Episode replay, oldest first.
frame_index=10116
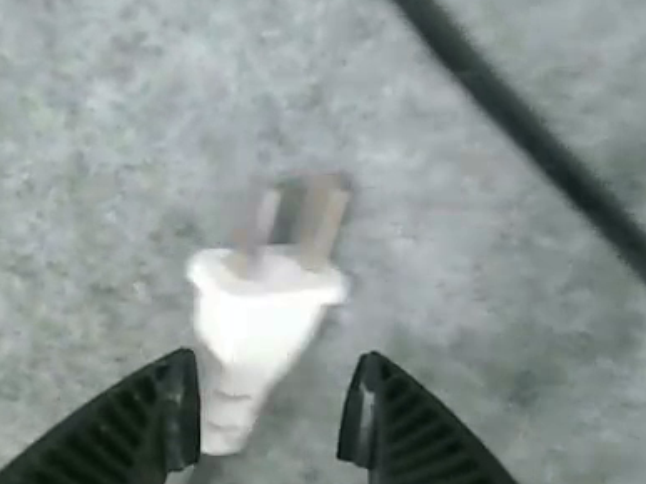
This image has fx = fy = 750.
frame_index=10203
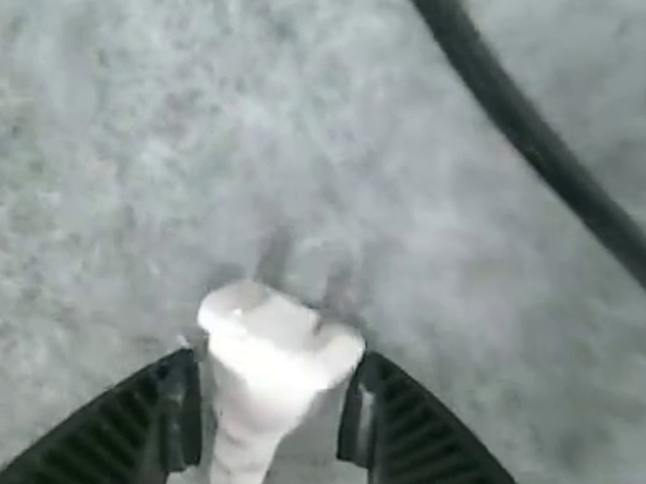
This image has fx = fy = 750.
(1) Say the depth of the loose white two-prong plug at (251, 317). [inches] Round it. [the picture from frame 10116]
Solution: ~5 inches
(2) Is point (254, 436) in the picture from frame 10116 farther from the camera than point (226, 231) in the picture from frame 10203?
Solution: Yes
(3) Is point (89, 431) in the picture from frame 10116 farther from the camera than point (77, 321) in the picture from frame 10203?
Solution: No
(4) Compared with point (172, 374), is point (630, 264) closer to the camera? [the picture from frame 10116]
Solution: No
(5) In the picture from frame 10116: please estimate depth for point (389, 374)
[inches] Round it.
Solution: ~5 inches
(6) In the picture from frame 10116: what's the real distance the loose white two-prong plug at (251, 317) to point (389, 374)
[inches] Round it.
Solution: ~1 inch
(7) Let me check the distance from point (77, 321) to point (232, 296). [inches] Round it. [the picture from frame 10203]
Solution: ~1 inch
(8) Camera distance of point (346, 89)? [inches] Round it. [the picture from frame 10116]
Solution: ~5 inches
